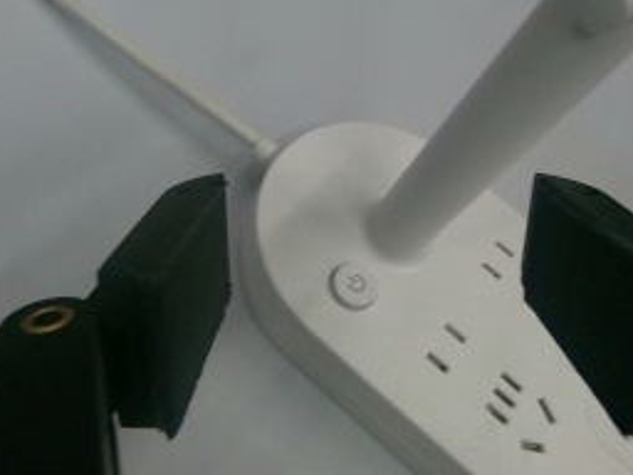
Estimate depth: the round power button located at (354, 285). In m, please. ~0.174 m
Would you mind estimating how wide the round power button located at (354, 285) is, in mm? ~16 mm
